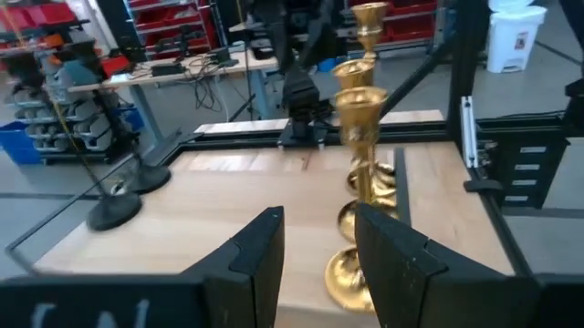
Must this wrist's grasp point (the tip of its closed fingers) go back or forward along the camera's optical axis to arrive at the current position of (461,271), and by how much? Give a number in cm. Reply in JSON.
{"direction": "back", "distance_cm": 5.0}

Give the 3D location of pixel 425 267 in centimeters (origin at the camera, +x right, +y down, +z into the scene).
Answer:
(2.8, 2.1, 6.2)

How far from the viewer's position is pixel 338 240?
0.29 m

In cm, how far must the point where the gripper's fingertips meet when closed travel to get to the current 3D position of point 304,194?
25.5

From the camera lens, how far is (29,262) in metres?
0.33

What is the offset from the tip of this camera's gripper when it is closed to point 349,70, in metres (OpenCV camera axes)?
(0.030, -0.091, 0.109)

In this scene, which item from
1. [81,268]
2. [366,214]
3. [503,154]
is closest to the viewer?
[366,214]

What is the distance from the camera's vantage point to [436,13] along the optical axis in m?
3.93

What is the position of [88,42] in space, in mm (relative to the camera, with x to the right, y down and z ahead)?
(-1744, -1054, 2470)

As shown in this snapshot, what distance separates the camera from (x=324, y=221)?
318mm

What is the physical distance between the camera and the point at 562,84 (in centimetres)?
278.3

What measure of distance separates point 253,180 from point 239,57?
210.0 cm

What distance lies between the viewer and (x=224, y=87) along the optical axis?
377.8 cm

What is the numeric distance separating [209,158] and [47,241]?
1.94m

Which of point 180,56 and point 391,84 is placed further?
point 391,84

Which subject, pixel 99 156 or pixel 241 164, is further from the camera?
pixel 99 156

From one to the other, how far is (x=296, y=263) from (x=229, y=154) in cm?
56.7

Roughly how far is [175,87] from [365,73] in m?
5.11

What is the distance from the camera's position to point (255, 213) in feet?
1.14

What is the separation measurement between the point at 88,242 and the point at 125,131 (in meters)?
3.21

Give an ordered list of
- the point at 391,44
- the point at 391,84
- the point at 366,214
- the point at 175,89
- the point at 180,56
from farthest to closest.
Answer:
the point at 175,89
the point at 391,44
the point at 391,84
the point at 180,56
the point at 366,214

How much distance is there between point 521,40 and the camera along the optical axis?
3.12 metres

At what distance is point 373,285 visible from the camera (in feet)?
0.29

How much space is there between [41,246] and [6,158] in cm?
220.6

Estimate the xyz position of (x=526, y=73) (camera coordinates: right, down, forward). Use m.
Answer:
(2.506, -1.010, 3.151)

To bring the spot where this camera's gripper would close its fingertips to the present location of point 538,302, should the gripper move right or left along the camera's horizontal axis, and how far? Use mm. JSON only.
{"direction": "right", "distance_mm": 20}

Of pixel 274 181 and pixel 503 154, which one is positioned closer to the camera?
pixel 274 181
